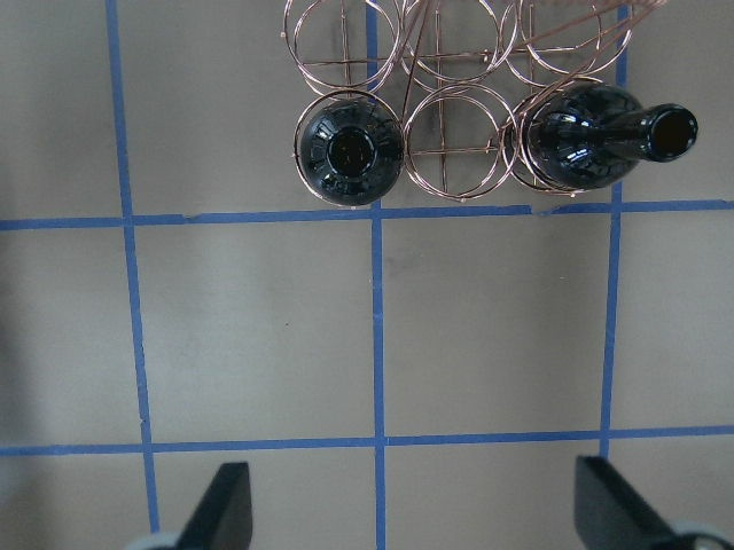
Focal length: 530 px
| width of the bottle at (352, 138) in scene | 0.069 meters |
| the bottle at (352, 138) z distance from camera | 0.262 meters |
